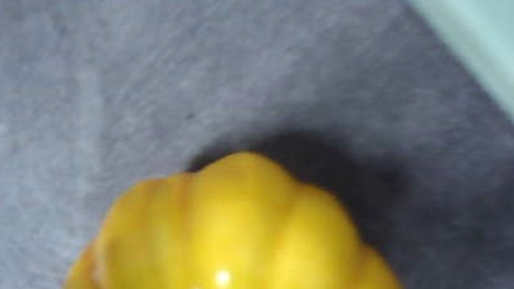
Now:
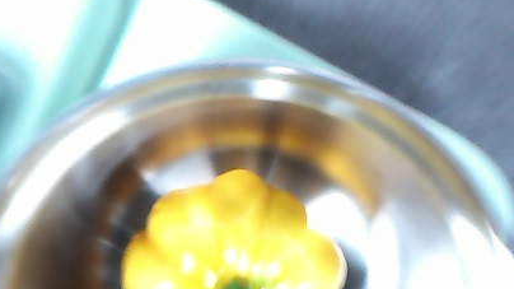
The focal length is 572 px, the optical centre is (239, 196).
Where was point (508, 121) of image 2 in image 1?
out of view
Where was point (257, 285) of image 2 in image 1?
moved
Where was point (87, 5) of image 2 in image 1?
out of view
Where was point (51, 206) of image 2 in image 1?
out of view
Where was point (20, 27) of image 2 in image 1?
out of view
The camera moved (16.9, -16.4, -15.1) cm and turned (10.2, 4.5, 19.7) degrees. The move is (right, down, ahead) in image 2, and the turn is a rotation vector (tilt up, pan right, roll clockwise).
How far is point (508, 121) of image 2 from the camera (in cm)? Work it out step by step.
In image 1: out of view, so can't triangulate
Depth by eye ≈ 28.0 cm
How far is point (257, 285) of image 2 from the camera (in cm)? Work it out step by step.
In image 1: it moved, so can't triangulate
Depth by eye ≈ 18.1 cm
